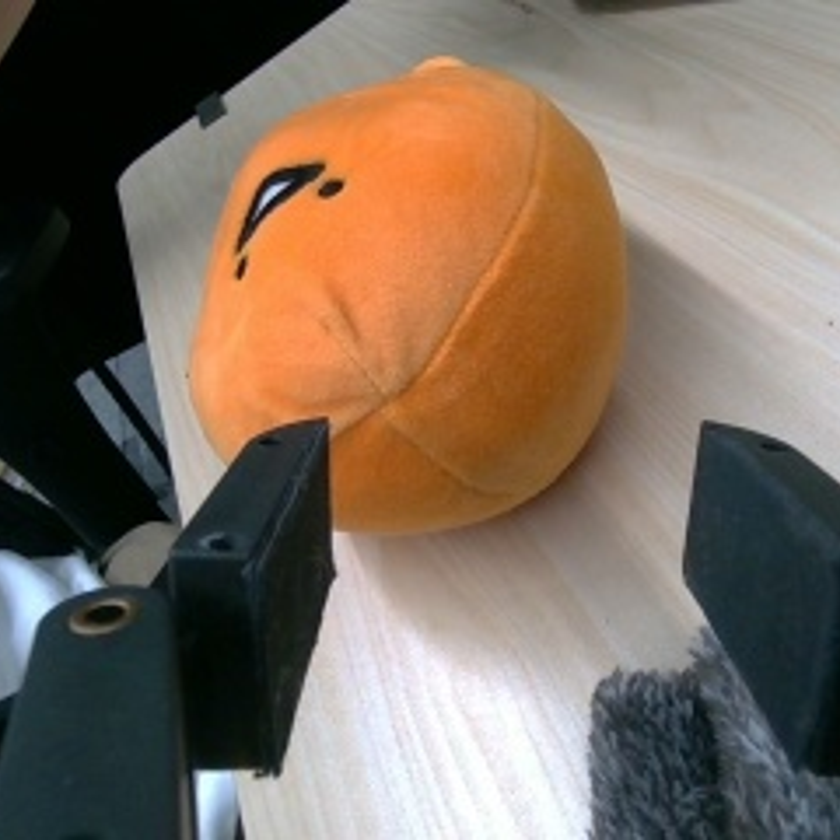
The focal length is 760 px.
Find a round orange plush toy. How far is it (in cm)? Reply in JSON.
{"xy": [432, 278], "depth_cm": 15.3}
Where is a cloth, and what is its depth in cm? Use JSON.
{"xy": [747, 750], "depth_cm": 12.1}
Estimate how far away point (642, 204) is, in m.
0.270
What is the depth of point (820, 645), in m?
0.071
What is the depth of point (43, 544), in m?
1.374
